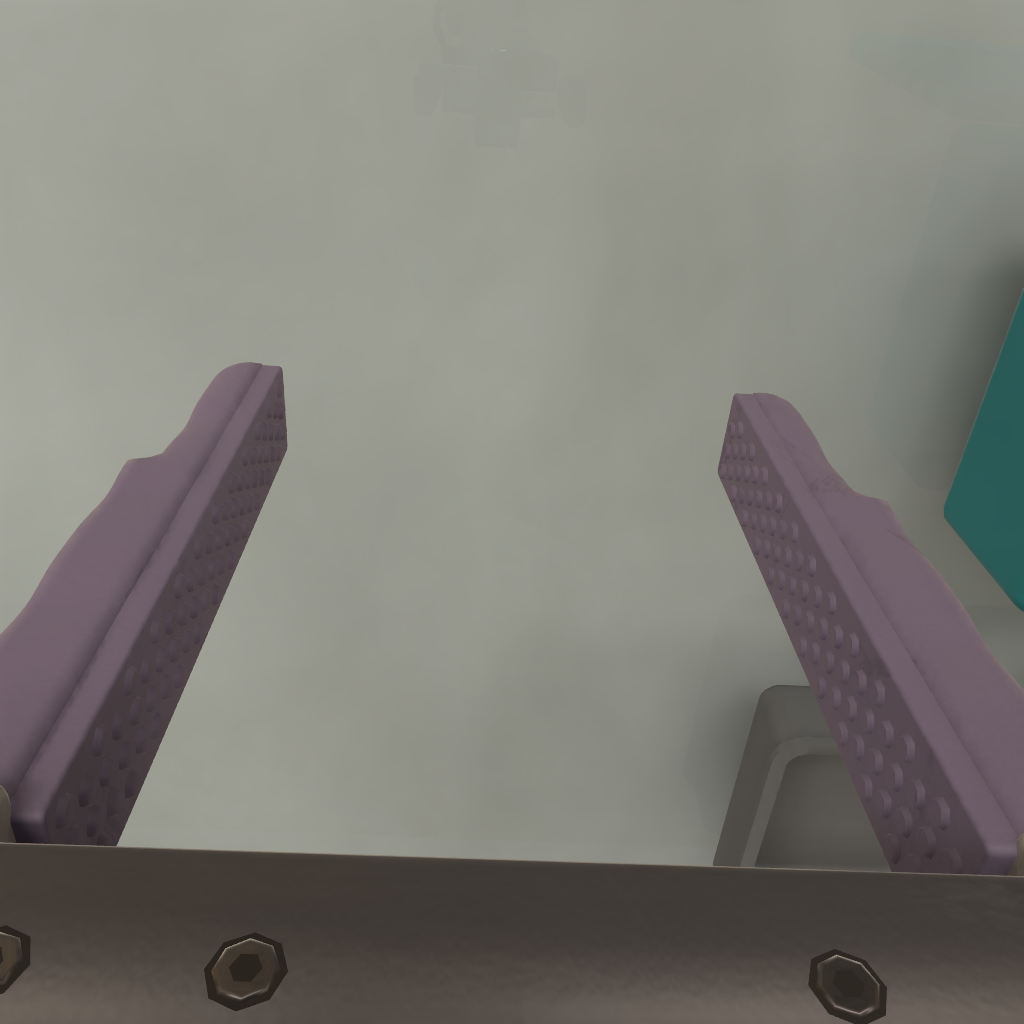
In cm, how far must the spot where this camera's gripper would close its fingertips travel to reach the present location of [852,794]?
44.1

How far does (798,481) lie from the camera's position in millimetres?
136

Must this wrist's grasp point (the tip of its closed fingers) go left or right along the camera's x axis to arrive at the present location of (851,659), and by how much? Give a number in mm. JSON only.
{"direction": "right", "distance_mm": 42}

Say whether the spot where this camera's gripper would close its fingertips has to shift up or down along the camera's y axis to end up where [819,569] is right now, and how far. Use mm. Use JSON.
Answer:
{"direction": "down", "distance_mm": 25}

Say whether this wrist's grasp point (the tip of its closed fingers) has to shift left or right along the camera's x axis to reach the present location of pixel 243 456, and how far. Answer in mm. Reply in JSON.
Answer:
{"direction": "left", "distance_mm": 39}

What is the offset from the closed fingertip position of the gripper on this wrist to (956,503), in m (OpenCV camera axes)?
(0.200, 0.013, 0.238)

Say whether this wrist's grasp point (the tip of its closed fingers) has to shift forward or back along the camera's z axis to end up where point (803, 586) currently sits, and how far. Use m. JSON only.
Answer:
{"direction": "back", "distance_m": 0.043}

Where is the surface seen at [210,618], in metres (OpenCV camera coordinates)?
(-0.041, 0.014, 0.123)

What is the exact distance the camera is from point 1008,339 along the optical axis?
1.223 feet

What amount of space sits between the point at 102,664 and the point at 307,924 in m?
0.046

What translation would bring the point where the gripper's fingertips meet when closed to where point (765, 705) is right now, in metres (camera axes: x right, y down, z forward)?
(0.132, 0.117, 0.302)

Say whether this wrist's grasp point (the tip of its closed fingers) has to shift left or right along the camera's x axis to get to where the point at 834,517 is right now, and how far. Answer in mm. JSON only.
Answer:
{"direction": "right", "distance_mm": 46}

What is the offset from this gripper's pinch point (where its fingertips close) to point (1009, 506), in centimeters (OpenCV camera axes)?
(20.2, 1.5, 19.9)

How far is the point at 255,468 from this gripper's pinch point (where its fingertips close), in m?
0.047

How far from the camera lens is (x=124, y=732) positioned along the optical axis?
9.1cm

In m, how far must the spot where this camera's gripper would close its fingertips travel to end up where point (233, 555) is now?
0.059

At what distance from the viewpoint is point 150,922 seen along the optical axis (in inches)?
2.23

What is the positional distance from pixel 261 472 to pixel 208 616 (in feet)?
0.107

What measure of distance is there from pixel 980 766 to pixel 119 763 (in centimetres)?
8.5

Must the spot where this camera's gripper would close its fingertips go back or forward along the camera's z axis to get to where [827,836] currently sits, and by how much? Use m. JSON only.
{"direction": "forward", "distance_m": 0.370}
